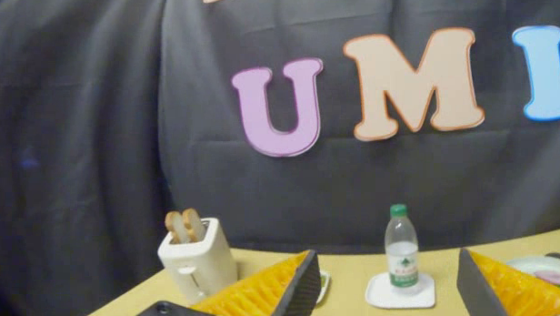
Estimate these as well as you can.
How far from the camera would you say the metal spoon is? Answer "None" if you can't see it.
None
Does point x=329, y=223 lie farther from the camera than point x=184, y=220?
yes
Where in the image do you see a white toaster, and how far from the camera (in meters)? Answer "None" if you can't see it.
x=197, y=259, 0.554 meters
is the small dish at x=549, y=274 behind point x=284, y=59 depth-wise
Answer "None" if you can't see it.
no
